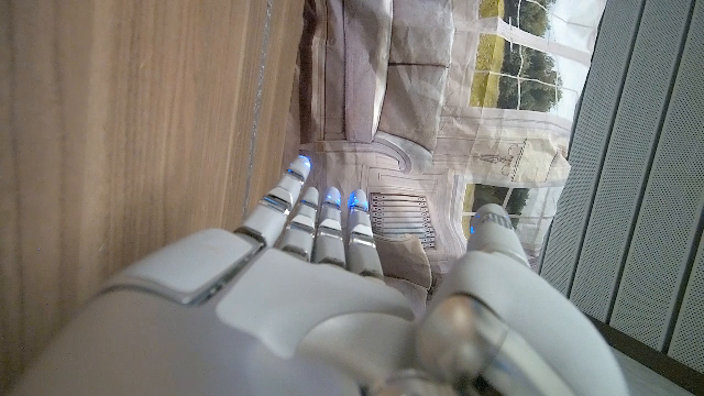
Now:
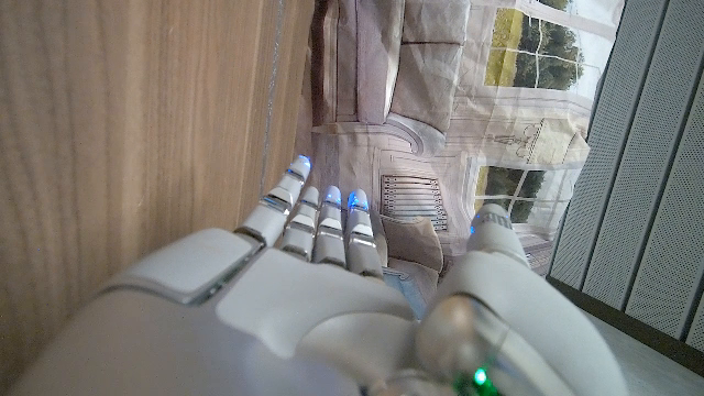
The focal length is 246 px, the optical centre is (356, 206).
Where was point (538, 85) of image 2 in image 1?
[520, 107]
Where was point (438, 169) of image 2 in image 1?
[426, 187]
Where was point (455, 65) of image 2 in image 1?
[441, 86]
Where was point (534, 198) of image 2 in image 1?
[519, 215]
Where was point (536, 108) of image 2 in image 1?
[519, 128]
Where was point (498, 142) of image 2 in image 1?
[484, 161]
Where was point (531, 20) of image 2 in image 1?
[512, 45]
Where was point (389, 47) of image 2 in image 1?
[377, 68]
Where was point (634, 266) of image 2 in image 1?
[616, 279]
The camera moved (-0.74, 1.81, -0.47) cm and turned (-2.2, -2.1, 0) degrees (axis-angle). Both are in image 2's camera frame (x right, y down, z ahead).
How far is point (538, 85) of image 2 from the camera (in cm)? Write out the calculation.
In image 1: (520, 107)
Lens distortion: small, but non-square pixels can throw off triangulation
Estimated depth ≈ 59.5 cm
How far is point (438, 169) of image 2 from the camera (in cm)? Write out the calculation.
In image 1: (426, 187)
Lens distortion: small
Without the rotation = (426, 187) rotated by (2.2, 2.1, 0) degrees = (436, 177)
Disparity in y = 177 - 169 = 8 px, too small to triangulate
Estimated depth ≈ 67.8 cm
